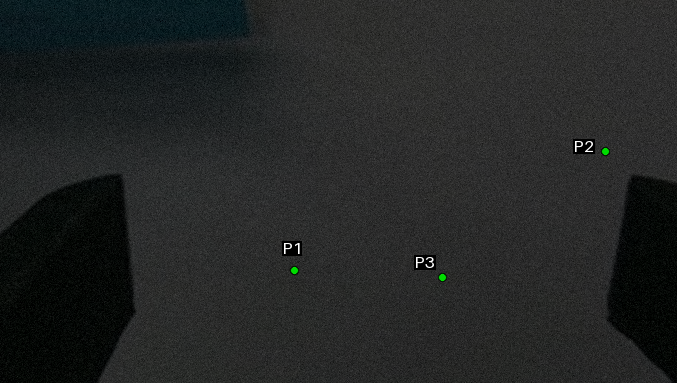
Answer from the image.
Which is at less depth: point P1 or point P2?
Point P1.
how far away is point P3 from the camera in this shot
7.2 inches.
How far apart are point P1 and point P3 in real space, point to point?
1.7 inches.
